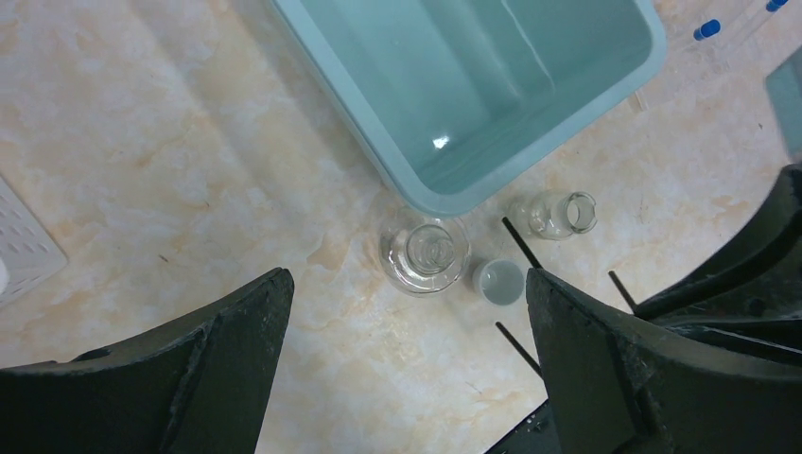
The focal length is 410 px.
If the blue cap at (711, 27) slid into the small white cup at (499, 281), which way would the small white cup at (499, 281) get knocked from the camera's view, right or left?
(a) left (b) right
(a) left
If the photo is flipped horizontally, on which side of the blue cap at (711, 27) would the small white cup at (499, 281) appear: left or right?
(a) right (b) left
(a) right
